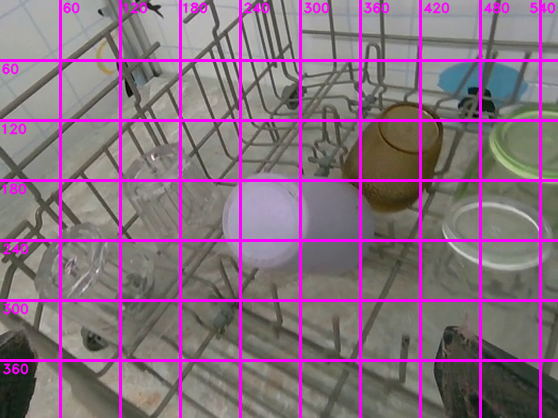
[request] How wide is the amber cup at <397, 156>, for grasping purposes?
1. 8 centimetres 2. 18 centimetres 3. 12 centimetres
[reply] 1
